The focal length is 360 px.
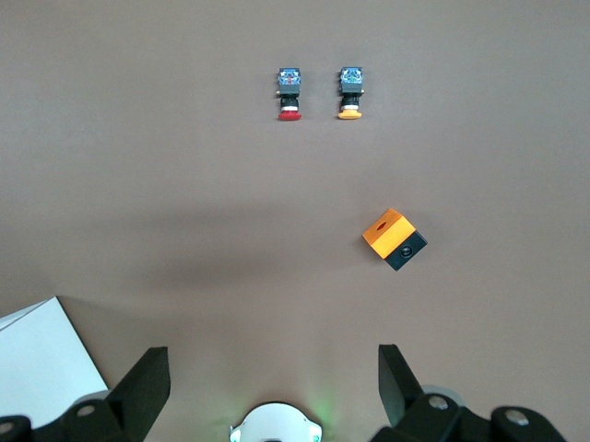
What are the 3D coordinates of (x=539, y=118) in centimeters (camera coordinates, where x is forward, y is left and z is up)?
(61.0, -41.9, 18.0)

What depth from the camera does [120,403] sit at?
0.371 feet

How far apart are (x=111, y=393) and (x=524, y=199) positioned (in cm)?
71.4

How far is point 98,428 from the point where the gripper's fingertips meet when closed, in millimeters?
81

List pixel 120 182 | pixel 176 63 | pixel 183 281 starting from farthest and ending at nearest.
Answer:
pixel 183 281, pixel 120 182, pixel 176 63

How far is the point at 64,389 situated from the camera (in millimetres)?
608

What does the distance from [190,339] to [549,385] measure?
0.736 m

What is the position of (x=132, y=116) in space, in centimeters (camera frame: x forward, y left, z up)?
(60.3, 28.1, 18.1)

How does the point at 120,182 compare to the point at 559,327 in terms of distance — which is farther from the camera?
the point at 559,327

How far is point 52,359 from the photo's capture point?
60.6 centimetres

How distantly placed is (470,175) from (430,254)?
0.159 meters

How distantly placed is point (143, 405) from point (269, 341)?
59.7cm

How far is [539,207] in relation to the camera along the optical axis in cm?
64.5

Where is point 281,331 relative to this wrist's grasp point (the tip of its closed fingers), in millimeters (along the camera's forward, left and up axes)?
(530, 19, -154)

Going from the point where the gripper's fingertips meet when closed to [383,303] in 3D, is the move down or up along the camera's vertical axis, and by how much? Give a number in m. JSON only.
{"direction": "down", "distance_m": 0.096}

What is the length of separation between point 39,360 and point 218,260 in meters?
0.330

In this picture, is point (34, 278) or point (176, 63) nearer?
point (176, 63)

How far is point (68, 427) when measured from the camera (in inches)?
3.85

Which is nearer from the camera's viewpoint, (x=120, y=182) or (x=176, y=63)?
(x=176, y=63)

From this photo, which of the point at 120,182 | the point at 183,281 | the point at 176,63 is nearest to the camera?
the point at 176,63

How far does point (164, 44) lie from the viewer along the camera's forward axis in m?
0.579

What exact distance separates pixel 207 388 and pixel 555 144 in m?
0.798

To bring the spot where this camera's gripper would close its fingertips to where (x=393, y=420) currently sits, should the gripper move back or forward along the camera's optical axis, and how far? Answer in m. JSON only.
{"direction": "back", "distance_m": 0.034}

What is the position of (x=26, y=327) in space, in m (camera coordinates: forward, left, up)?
(0.580, 0.445, -0.173)

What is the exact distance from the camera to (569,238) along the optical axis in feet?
2.159

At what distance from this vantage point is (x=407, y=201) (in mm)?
640

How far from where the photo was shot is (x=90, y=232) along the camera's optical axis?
64.6 centimetres
